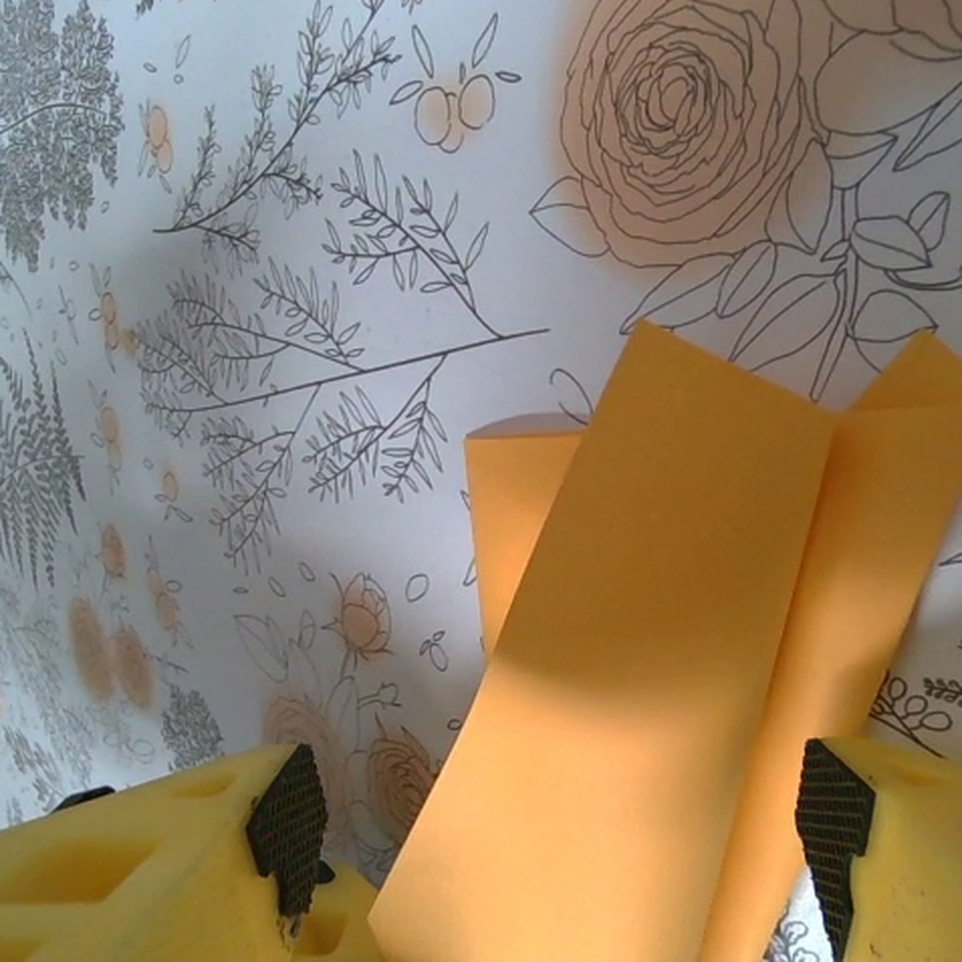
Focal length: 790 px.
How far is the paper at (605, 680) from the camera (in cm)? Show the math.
True size ~ 3.3 cm
Endpoints: (502, 635), (749, 745)
Apparent size = sqrt((749 - 502)**2 + (745 - 635)**2) = 270 px
Depth = focal length * true size / apparent size = 790 * 3.3 / 270 = 9.7 cm
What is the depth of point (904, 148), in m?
0.085
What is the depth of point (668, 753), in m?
0.096
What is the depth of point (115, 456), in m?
0.245
